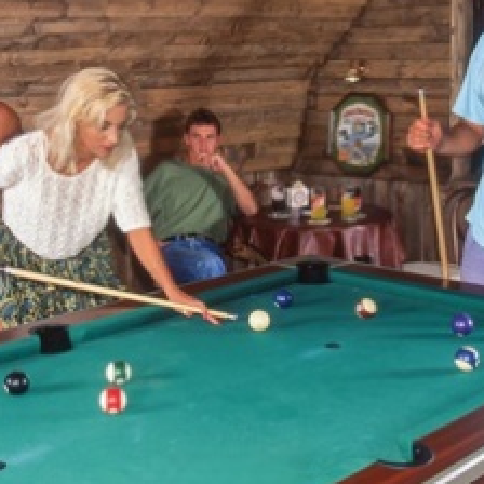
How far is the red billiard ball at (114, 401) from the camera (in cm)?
180.4
